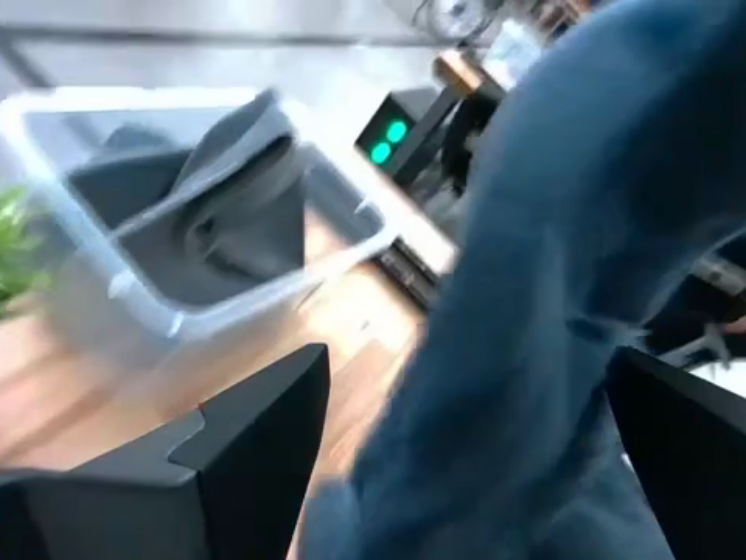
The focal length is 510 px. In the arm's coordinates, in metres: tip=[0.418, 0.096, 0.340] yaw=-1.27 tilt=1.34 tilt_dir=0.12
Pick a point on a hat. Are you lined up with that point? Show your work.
Hat: pixel (460, 451)
Spot straight below the gripper: (478, 372)
Gap right in the picture ~ -0.006 m
Gap up in the picture ~ -0.023 m
Picture right, in the arm's axes = (cos(yaw), sin(yaw)) = (cos(-1.27), sin(-1.27)) = (0.296, -0.955)
Picture up, in the arm's axes = (-sin(yaw), cos(yaw)) = (0.955, 0.296)
Move = gap right * picture right + gap up * picture up = -0.006 * (0.296, -0.955) + (-0.023) * (0.955, 0.296) = (-0.024, -0.001) m
New position = tip + move = (0.418, 0.096) + (-0.024, -0.001) = (0.394, 0.095) m
Distance to move = sqrt((-0.024)**2 + (-0.001)**2) = 0.024 m
Lined up (within 0.02 m)? 0.024 >= 0.02, so no
